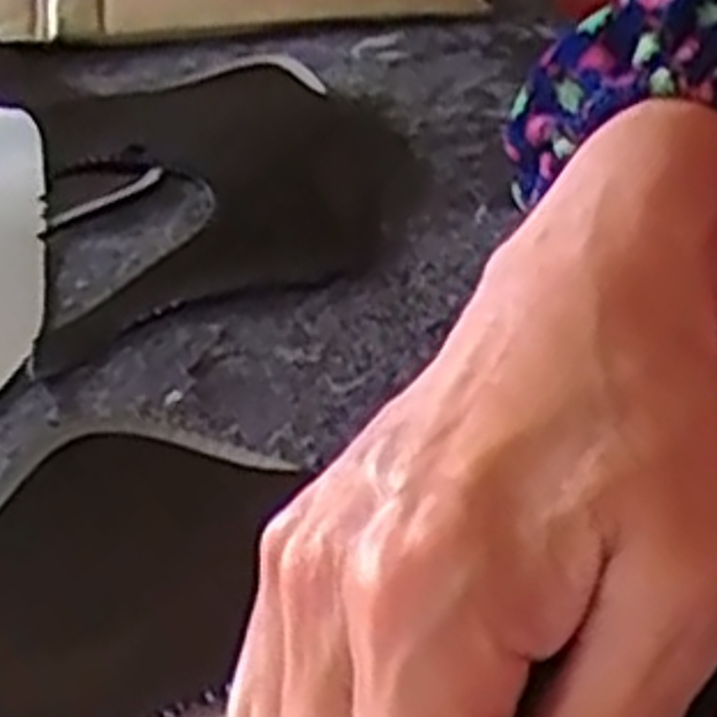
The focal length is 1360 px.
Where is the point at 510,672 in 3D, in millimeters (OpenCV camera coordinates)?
(21, 43, 190)

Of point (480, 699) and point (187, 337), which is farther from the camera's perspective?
point (187, 337)

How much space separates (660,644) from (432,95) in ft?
1.116

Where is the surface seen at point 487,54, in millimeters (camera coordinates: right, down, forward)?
(51, -121, 539)

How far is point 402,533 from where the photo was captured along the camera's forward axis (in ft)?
0.640

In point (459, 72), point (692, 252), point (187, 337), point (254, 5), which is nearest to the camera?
point (692, 252)

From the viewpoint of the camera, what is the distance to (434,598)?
18.7 cm

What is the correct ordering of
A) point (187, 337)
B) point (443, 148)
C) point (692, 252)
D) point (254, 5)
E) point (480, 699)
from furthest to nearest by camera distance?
point (254, 5), point (443, 148), point (187, 337), point (692, 252), point (480, 699)

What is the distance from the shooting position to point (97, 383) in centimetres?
35.2

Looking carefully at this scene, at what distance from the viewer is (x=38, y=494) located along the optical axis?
1.004 feet

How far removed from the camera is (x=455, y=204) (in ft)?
1.415

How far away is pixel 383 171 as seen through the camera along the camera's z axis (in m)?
0.457

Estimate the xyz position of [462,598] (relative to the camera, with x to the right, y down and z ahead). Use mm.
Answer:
(14, 32, 187)

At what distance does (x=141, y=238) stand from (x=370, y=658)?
0.811 ft

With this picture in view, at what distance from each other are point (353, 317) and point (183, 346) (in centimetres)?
4.8

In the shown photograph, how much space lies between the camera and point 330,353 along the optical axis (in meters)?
0.359

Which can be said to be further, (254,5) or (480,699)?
(254,5)

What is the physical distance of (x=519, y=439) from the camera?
203mm

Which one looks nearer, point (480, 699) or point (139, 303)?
point (480, 699)

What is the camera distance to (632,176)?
0.251m

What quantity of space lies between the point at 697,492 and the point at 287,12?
1.421ft

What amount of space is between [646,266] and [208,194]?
0.233 metres
